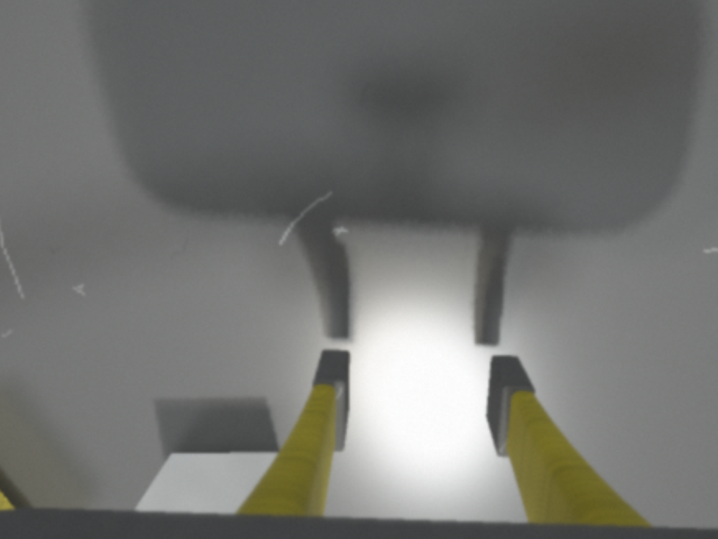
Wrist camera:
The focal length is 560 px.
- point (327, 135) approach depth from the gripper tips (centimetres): 2.2
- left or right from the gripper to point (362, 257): left
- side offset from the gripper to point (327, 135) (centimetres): left: 2.5
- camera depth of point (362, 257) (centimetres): 16.8
